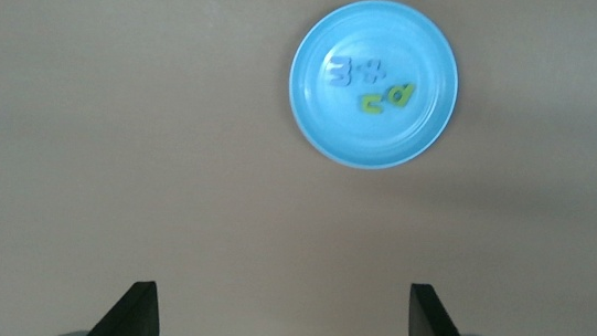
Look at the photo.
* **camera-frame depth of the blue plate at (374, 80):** 52.9 centimeters
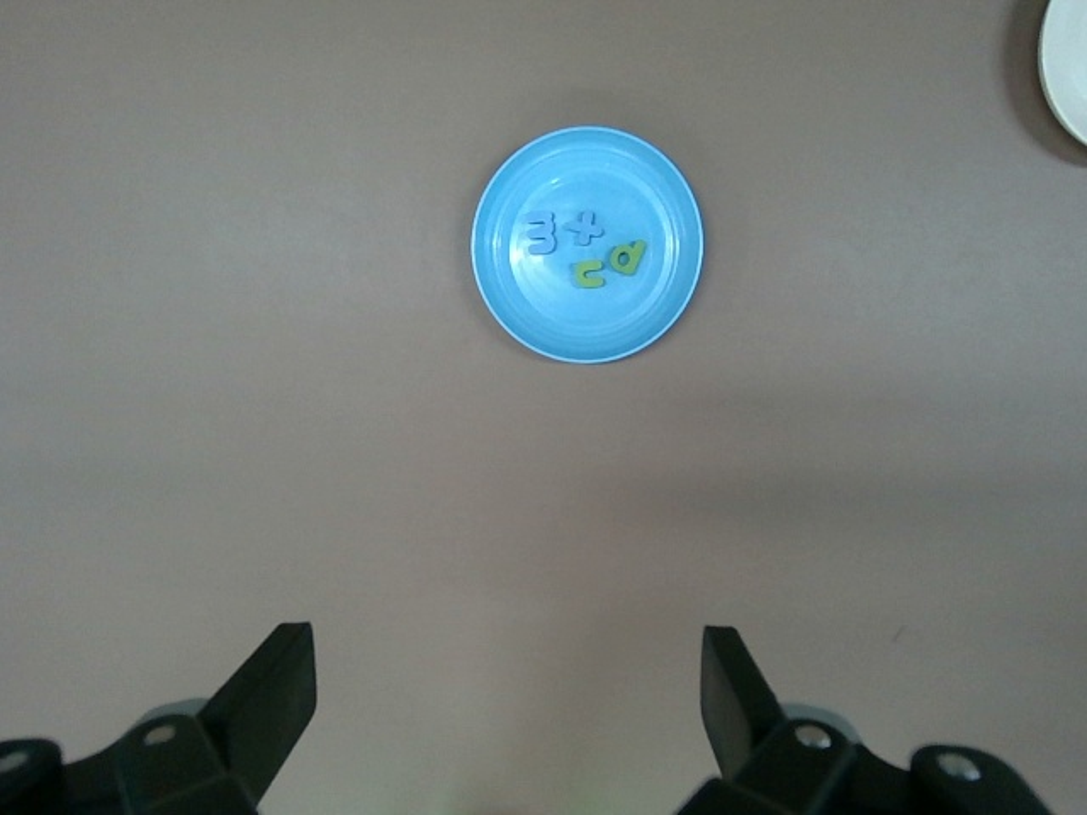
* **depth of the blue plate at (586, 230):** 58.3 centimeters
